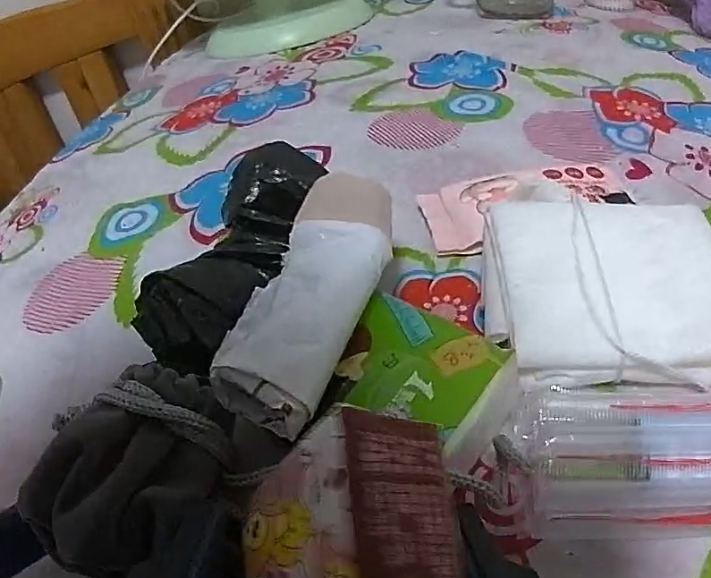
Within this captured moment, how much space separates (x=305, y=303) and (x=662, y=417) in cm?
9.6

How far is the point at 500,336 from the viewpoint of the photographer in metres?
0.149

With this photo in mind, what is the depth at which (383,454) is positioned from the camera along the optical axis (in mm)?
85

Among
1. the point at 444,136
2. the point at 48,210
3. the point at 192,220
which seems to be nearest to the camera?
the point at 192,220

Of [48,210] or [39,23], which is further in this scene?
[39,23]

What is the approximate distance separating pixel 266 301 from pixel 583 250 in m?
0.096

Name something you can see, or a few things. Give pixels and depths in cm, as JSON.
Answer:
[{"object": "white roll", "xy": [311, 310], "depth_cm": 14.0}, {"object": "cartoon tissue pack", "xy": [338, 569], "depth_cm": 7.3}]

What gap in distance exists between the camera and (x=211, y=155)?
318 millimetres

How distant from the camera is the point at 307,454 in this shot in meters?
0.090

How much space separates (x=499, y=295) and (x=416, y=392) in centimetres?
4.3

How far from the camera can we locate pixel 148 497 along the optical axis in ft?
0.370

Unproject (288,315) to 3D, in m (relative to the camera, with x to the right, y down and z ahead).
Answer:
(-0.017, 0.007, 0.141)

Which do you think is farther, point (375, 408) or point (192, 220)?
point (192, 220)

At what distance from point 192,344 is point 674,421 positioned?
13.5 centimetres

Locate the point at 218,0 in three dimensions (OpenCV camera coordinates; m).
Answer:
(-0.165, -0.372, 0.616)

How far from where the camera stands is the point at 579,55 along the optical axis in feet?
1.186

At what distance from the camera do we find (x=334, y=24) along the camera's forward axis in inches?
18.84

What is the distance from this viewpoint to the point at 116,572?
0.109 meters
